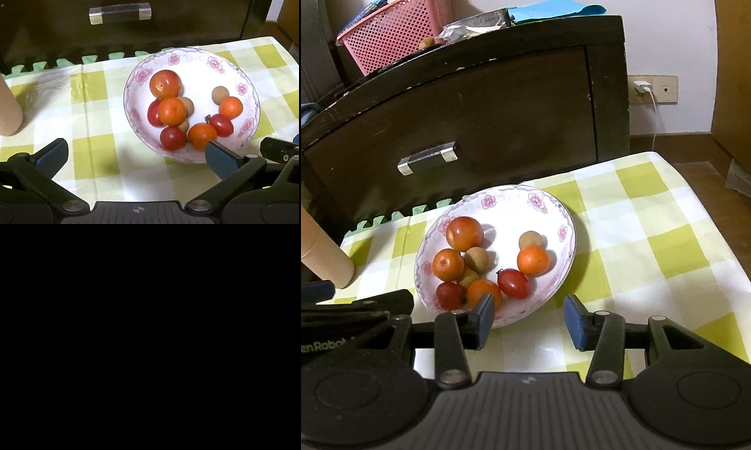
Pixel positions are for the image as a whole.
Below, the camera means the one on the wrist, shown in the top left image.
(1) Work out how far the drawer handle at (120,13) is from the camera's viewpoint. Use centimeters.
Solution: The drawer handle at (120,13) sits 29.0 cm from the camera.
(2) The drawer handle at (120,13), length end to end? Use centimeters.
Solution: The longest side of the drawer handle at (120,13) is approximately 9.0 cm.
